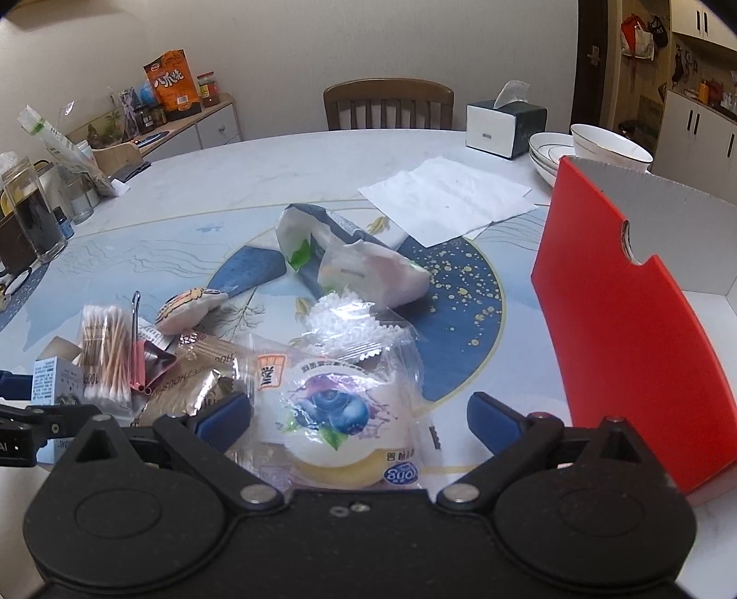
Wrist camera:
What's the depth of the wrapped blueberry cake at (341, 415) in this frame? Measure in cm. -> Roughly 13.6 cm.
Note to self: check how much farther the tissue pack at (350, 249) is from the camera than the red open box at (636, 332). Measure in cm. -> Roughly 7.7 cm.
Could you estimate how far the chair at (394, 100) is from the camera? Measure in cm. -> Roughly 103.2 cm.
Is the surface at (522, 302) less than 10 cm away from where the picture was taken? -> No.
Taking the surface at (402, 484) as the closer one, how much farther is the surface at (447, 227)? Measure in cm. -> Roughly 18.2 cm.
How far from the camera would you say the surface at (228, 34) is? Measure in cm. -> Roughly 86.4 cm.
